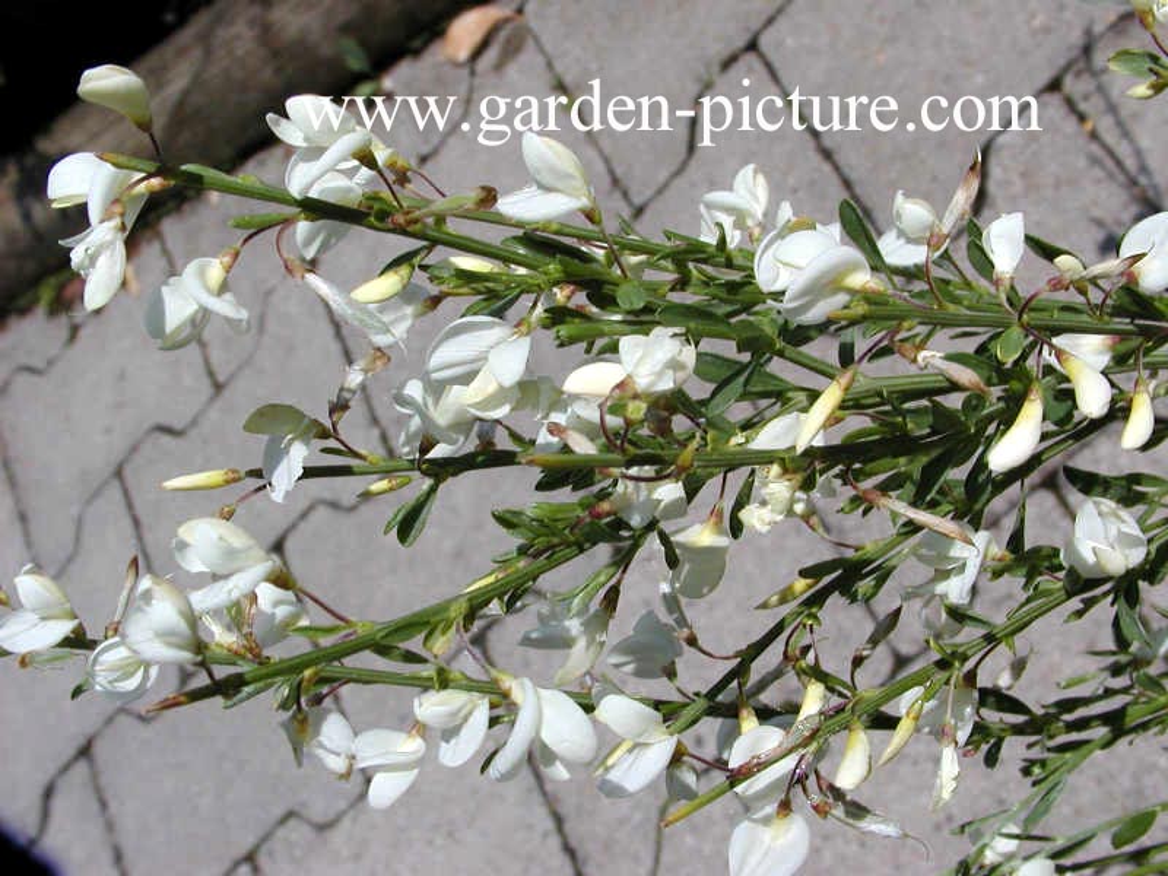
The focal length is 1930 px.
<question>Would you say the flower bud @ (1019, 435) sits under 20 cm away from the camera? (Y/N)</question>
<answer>N.</answer>
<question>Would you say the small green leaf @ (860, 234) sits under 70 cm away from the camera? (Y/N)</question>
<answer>Y.</answer>
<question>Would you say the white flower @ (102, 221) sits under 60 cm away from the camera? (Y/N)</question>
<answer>Y.</answer>
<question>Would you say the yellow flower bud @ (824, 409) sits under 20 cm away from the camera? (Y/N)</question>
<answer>N.</answer>
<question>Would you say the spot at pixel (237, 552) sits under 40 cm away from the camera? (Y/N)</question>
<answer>Y.</answer>
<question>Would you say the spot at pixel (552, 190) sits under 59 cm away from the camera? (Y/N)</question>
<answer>Y.</answer>
